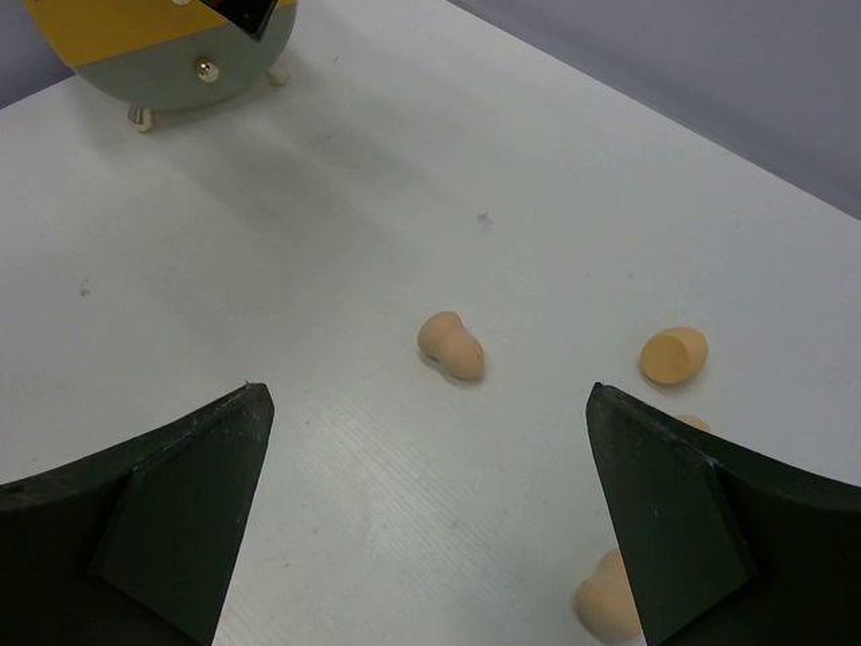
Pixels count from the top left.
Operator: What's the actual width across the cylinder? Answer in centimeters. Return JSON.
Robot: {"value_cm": 4.6}
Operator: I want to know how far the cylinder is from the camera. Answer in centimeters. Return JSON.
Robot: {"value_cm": 39.0}
